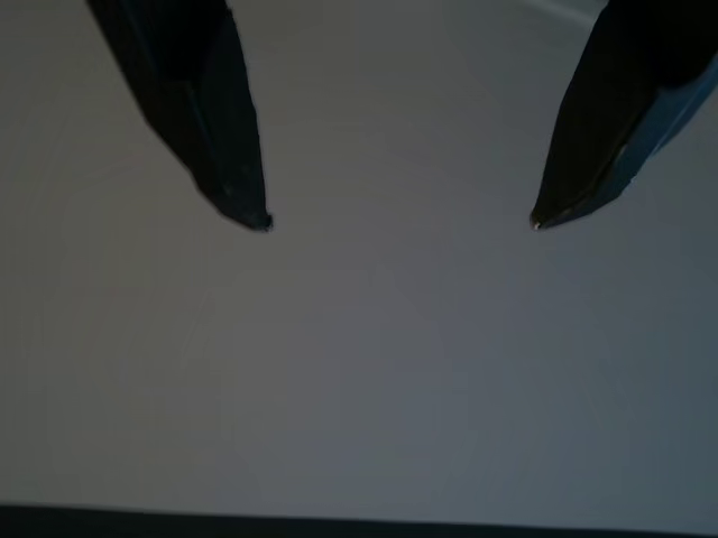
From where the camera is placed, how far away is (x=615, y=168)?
0.253 ft

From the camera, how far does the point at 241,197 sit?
0.09 m

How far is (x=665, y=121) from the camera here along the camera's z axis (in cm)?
6.8

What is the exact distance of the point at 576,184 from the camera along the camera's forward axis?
8.9cm

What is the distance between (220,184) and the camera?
0.08 meters
